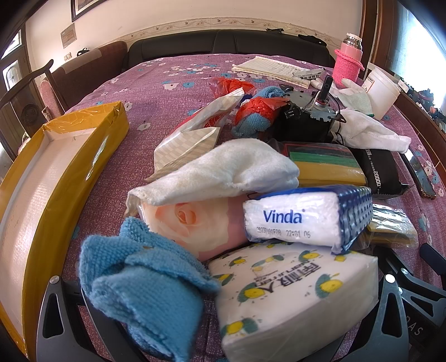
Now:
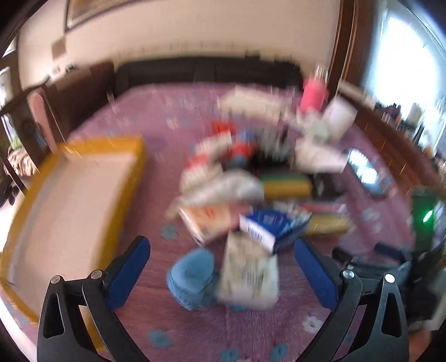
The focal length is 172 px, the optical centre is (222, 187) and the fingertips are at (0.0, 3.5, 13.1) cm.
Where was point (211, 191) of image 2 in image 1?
[188, 173]
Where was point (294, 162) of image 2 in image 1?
[338, 134]
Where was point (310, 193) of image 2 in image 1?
[366, 183]
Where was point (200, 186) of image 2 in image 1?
[174, 163]
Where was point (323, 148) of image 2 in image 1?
[375, 120]
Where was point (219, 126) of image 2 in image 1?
[229, 84]
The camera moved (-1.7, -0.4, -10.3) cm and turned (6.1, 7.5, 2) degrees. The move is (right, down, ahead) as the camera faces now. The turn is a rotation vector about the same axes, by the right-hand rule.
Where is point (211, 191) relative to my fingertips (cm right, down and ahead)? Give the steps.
Same point in image 1: (188, 173)
Lens distortion: small
Without the rotation = (188, 173) rotated by (-6.1, -7.5, -2) degrees = (164, 193)
Parallax in x = 164 - 211 = -47 px
Pixels from centre = 164 - 222 = -58 px
Depth = (focal length * move right - pixels from centre * move ahead) / parallax = (172 * (-1.7) - (-58) * (-10.3)) / (-47) = (-292.4 - 597.4) / (-47) = -889.8 / (-47) = 18.9 cm
Right of the camera = (x - centre x) * depth / focal length = (211 - 222) * 18.9 / 172 = -1.2 cm
Down from the camera = (y - centre y) * depth / focal length = (191 - 187) * 18.9 / 172 = 0.4 cm
Offset = (right, down, depth) - fingertips = (-1.2, 0.4, 18.9) - (0.0, 3.5, 13.1) = (-1.2, -3.1, 5.8) cm
Is that point where the fingertips would close? no
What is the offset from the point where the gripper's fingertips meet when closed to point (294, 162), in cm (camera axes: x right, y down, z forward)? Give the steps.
Same point in image 1: (338, 134)
Lens distortion: too large to triangulate
Depth ≈ 29.0 cm
Right of the camera ≈ 13.1 cm
Down from the camera ≈ -4.5 cm
Offset = (right, down, depth) - fingertips = (13.1, -4.5, 29.0) - (0.0, 3.5, 13.1) = (13.1, -8.0, 15.9) cm
Is that point where the fingertips would close? no
